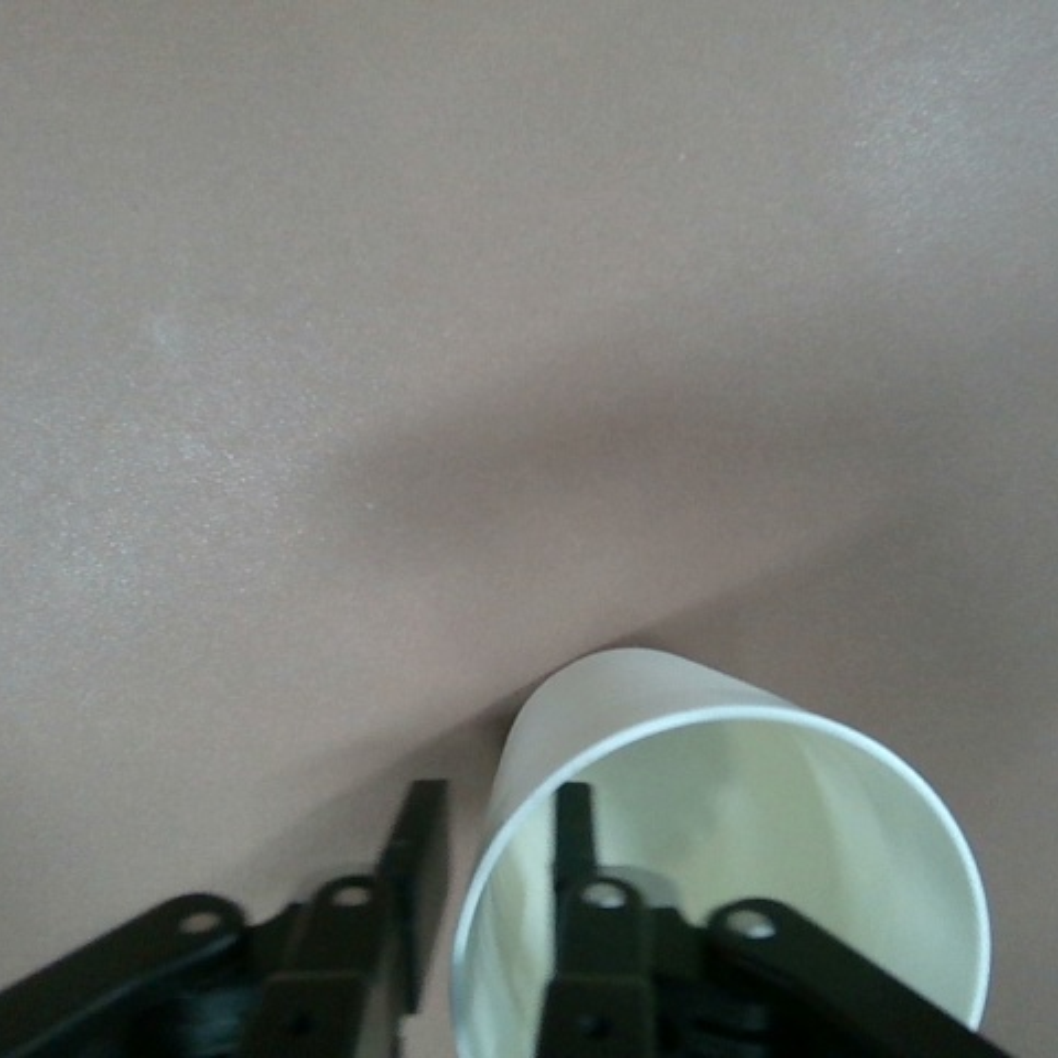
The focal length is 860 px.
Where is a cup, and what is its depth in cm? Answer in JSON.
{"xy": [732, 794], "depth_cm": 19.5}
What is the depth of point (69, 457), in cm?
18.4
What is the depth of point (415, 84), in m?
0.18
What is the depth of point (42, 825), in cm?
19.0
